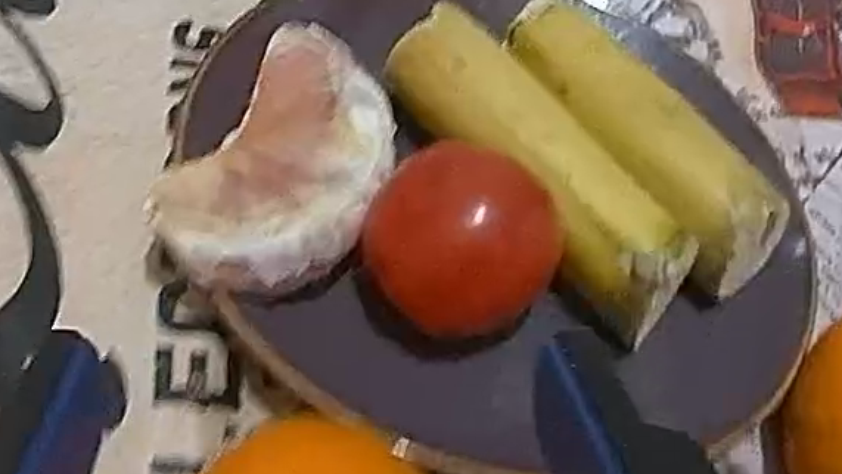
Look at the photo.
Suppose the peeled citrus segment seen at x=260, y=213 was accidentally set down in the red tomato seen at x=465, y=226's spot. To return it, should it go left or right in this view?

Left

If the peeled citrus segment seen at x=260, y=213 were slid sideways to the nearer side edge of the photo, which edge would it reach, left or right?

Left

